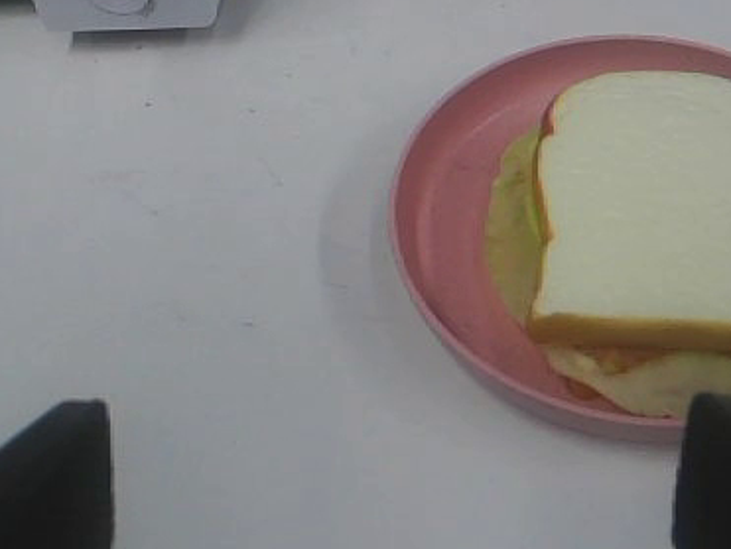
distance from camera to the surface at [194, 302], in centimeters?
~43.6 cm
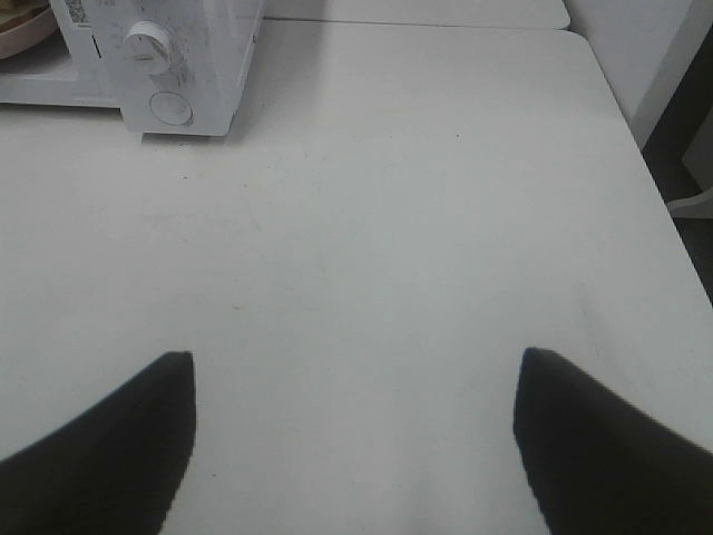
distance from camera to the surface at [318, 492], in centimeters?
~33.9 cm
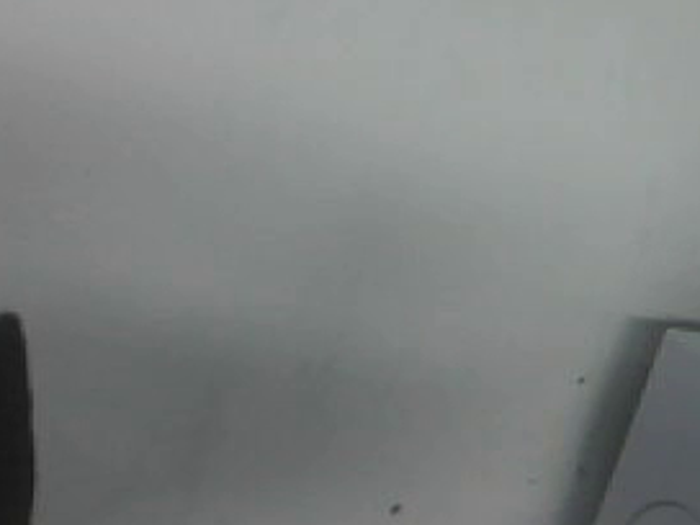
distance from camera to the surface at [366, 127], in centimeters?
~26.1 cm
